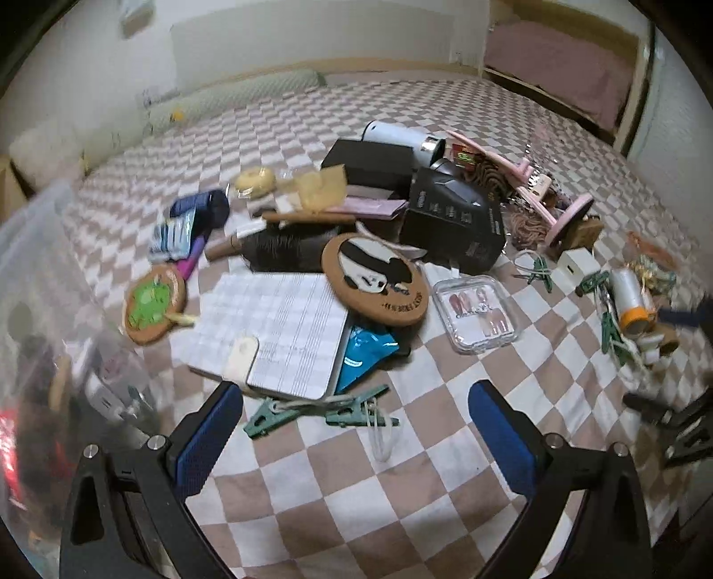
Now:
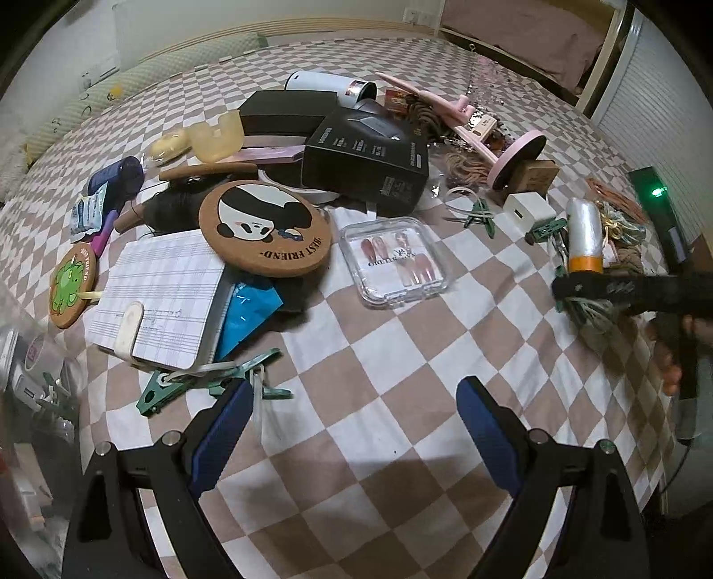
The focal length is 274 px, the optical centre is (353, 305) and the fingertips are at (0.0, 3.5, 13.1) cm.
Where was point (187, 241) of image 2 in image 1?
[302, 283]
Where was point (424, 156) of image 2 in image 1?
[500, 222]
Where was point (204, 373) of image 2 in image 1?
[326, 403]
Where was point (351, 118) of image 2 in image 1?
[437, 181]
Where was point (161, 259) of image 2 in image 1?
[273, 296]
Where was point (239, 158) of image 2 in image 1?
[338, 209]
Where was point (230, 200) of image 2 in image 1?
[348, 253]
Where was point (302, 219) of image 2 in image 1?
[405, 275]
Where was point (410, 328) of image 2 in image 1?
[490, 370]
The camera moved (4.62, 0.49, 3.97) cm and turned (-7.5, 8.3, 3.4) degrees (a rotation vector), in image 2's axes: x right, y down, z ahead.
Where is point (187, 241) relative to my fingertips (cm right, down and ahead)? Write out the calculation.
In image 1: (302, 283)
Lens distortion: too large to triangulate
Depth ≈ 17.3 cm
Right of the camera ≈ -12.3 cm
Down from the camera ≈ -4.8 cm
From the fingertips = (right, down, depth) - fingertips = (-12.3, -4.8, 17.3) - (0.0, 3.5, 13.1) = (-12.3, -8.3, 4.2) cm
Between the fingers? no
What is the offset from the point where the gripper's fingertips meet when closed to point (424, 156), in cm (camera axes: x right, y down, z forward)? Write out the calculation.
In image 1: (500, 222)
Lens distortion: too large to triangulate
Depth ≈ 20.2 cm
Right of the camera ≈ 6.0 cm
Down from the camera ≈ -12.6 cm
From the fingertips = (right, down, depth) - fingertips = (6.0, -12.6, 20.2) - (0.0, 3.5, 13.1) = (6.0, -16.1, 7.1) cm
Between the fingers? no
